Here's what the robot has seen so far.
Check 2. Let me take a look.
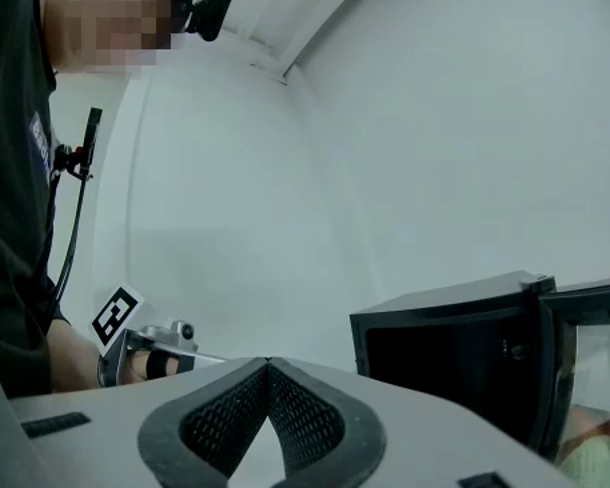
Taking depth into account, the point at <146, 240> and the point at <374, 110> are 114 cm apart.
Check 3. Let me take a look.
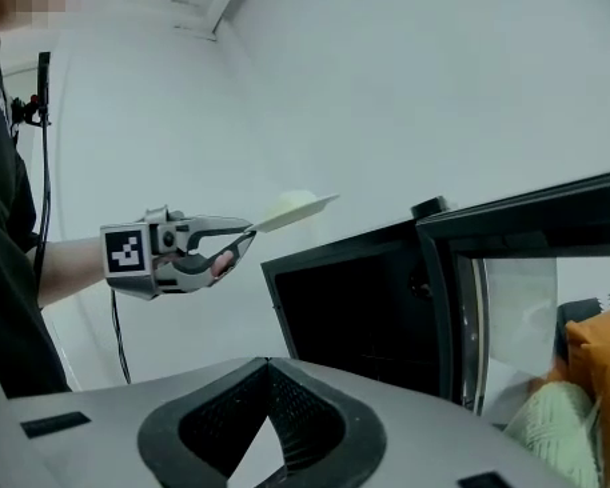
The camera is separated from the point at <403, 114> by 61 cm.
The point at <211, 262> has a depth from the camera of 21 cm.
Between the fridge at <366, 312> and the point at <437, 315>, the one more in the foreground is the point at <437, 315>.
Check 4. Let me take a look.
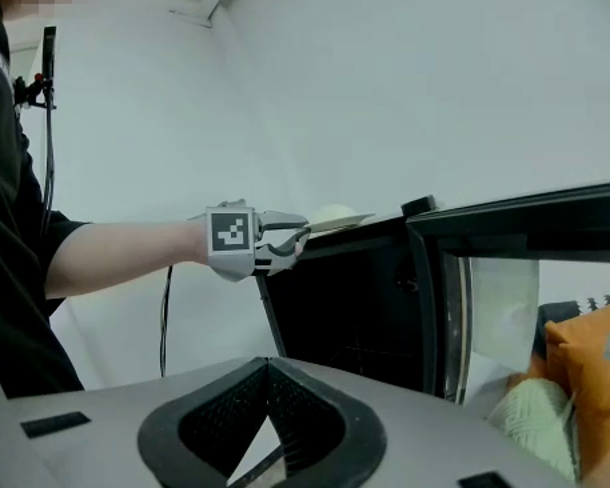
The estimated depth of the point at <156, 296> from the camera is 52 cm.
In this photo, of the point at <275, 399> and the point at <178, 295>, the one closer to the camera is the point at <275, 399>.
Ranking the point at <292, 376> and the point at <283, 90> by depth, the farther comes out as the point at <283, 90>.
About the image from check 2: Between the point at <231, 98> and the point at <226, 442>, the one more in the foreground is the point at <226, 442>.
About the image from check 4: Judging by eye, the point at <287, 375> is 8 cm from the camera.
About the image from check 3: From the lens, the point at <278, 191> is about 99 cm away.
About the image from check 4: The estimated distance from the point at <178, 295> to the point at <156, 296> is 7 cm.
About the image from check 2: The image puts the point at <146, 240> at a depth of 48 cm.
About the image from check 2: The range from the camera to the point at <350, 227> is 99 cm.
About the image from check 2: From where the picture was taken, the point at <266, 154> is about 93 cm away.
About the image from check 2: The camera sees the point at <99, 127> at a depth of 58 cm.
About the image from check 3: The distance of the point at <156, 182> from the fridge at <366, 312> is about 82 cm.
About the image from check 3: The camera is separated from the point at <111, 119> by 51 cm.
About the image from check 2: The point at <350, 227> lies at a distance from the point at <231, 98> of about 95 cm.
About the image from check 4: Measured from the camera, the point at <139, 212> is 53 cm away.
